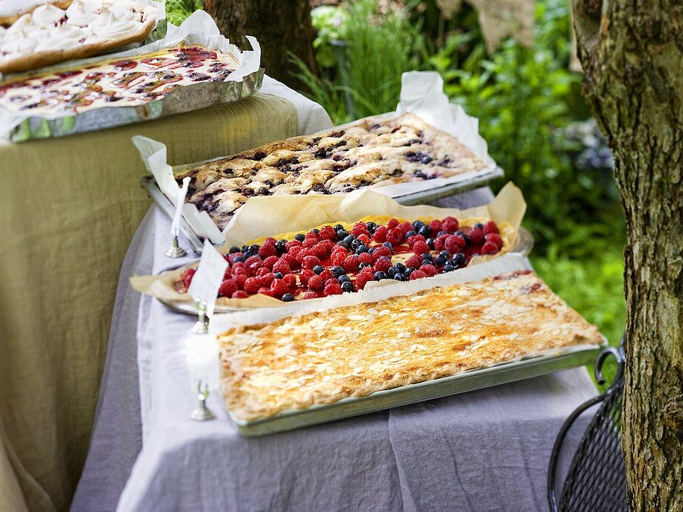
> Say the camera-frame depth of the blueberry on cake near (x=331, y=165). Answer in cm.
Approximately 165.0 cm.
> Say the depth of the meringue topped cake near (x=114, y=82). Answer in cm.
Approximately 160.5 cm.
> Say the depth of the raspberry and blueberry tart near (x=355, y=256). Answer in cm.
Approximately 143.7 cm.
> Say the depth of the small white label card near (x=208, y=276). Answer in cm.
Approximately 127.8 cm.
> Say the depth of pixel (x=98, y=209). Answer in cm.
Approximately 153.9 cm.
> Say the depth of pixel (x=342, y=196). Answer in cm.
Approximately 154.8 cm.
